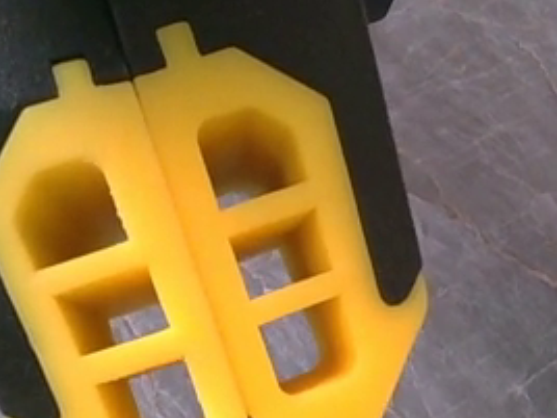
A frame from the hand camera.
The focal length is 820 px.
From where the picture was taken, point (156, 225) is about 92 mm away.
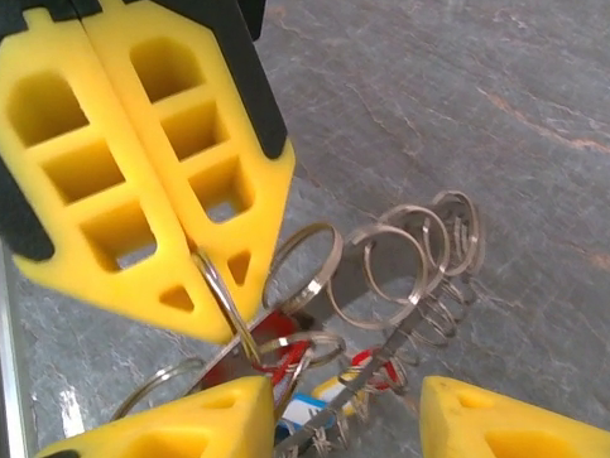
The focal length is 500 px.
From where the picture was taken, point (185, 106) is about 88 mm away.
